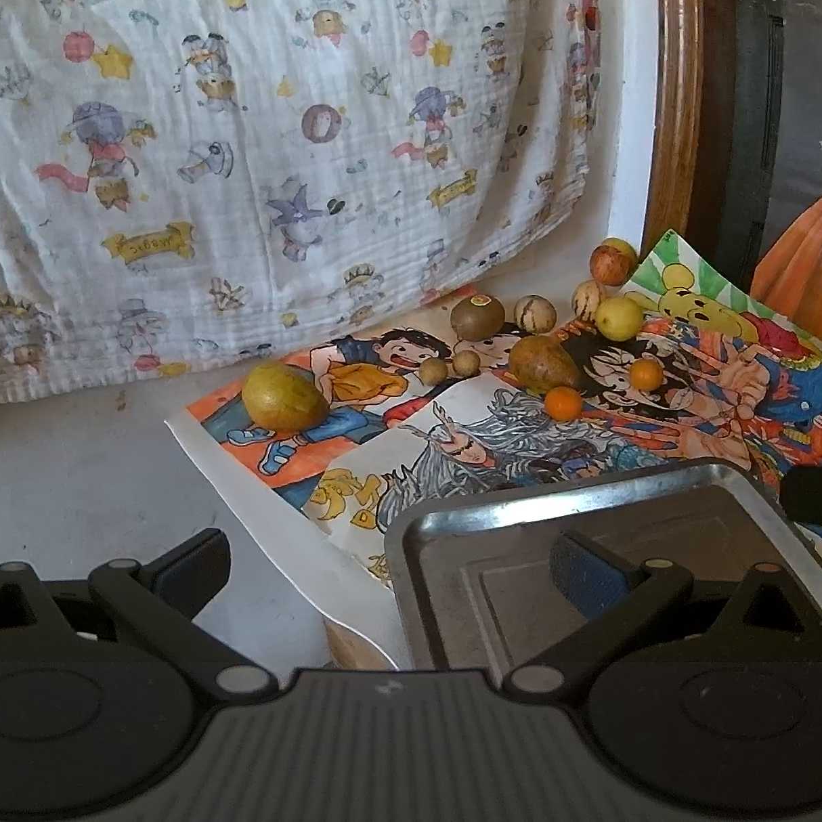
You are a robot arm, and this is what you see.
> From the yellow-green mango seen at (283, 404), how far is the cartoon-printed paper seen at (690, 408)? Reply in plain English.
The yellow-green mango seen at (283, 404) and the cartoon-printed paper seen at (690, 408) sit about 39.2 centimeters from each other.
> What width must the gripper clear to close on the yellow-green mango seen at (283, 404)? Reply in plain English.
The yellow-green mango seen at (283, 404) has a width of 6.7 centimeters.
> What's the depth of the yellow-green mango seen at (283, 404) in this frame? Reply in plain English.
As far as I can tell, the yellow-green mango seen at (283, 404) is 39.0 centimeters from the camera.
